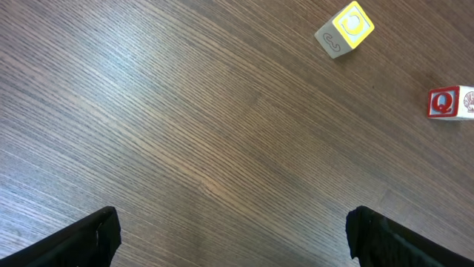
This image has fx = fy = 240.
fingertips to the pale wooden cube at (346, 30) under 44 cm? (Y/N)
Y
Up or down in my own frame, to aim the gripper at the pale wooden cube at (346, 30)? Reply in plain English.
In the gripper's frame, pointing straight at the pale wooden cube at (346, 30) requires the gripper to move up.
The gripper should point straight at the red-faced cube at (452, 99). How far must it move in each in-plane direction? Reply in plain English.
In its own frame, the gripper should go toward the red-faced cube at (452, 99) by 20.5 cm to the right and 0.2 cm up.
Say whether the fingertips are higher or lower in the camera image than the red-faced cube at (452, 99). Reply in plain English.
In the camera image, the fingertips appear lower than the red-faced cube at (452, 99).
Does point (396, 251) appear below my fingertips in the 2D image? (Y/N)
Y.
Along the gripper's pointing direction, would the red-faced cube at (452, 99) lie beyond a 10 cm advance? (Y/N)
Y
